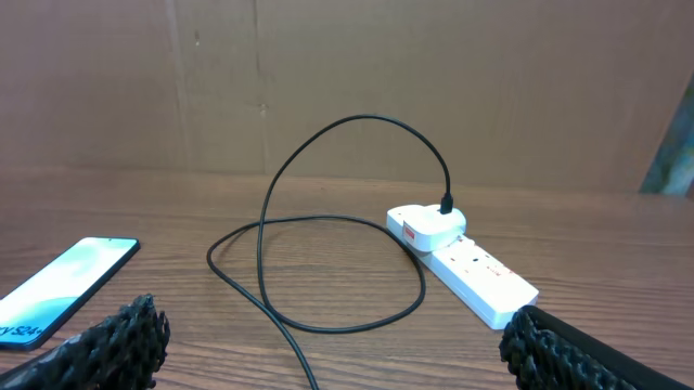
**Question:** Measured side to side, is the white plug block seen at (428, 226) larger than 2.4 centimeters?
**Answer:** Yes.

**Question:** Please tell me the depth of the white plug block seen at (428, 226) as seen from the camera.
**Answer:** 39 centimeters.

